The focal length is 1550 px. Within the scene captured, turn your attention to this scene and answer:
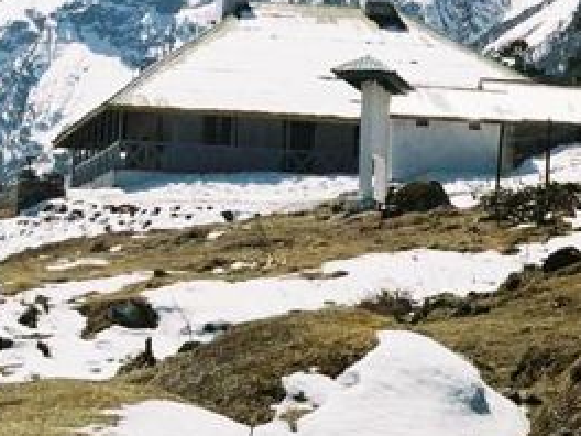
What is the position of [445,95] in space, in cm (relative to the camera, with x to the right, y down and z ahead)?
(703, -558, 7179)

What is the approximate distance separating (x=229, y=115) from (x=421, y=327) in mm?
46031

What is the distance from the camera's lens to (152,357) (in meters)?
28.2

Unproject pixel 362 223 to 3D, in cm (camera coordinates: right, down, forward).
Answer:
(224, 17, 4965)

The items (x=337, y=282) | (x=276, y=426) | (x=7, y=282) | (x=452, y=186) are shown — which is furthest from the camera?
(x=452, y=186)

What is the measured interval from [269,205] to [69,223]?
321 inches

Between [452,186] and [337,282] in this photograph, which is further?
[452,186]

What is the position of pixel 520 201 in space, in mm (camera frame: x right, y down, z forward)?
(6605, -486, 45809)

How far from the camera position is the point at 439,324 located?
28352mm

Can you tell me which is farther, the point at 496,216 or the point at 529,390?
the point at 496,216

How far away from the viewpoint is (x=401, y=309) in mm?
31858

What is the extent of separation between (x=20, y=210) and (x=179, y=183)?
25.8 feet

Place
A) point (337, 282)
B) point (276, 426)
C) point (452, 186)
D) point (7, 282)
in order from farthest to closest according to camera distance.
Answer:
point (452, 186), point (7, 282), point (337, 282), point (276, 426)

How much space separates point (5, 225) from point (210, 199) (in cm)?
876

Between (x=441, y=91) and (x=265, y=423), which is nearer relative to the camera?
(x=265, y=423)

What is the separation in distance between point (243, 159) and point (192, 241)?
2328 centimetres

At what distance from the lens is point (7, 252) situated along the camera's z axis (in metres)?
58.9

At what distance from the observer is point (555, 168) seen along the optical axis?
62913 millimetres

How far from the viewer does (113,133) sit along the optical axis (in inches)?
3058

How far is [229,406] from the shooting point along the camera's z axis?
2267 centimetres

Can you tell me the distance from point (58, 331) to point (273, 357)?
9620mm

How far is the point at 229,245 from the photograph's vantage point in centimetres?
4831

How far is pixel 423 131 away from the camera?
2697 inches
